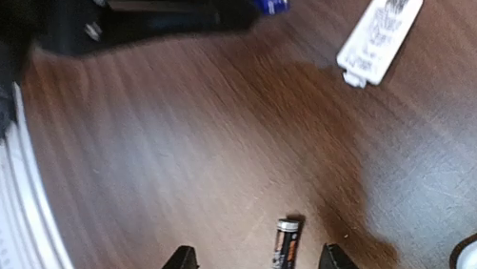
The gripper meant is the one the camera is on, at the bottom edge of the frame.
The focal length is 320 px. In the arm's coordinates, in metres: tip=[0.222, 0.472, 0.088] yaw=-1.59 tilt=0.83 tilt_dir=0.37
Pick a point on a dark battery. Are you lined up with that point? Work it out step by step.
Dark battery: at (288, 236)
Where the gripper would land if lowered vertically: (306, 239)
Error right in the image ≈ -0.006 m
Error up in the image ≈ 0.003 m
Image right, in the arm's axes = (cos(yaw), sin(yaw)) = (cos(-1.59), sin(-1.59)) = (-0.019, -1.000)
Image up, in the arm's axes = (-sin(yaw), cos(yaw)) = (1.000, -0.019)
Move = error right * image right + error up * image up = -0.006 * (-0.019, -1.000) + 0.003 * (1.000, -0.019) = (0.003, 0.006) m
Target = tip + move = (0.222, 0.472) + (0.003, 0.006) = (0.225, 0.478) m
Length of the move = sqrt(0.003^2 + 0.006^2) = 0.007 m
Lined up (within 0.02 m)? 0.007 < 0.02, so yes
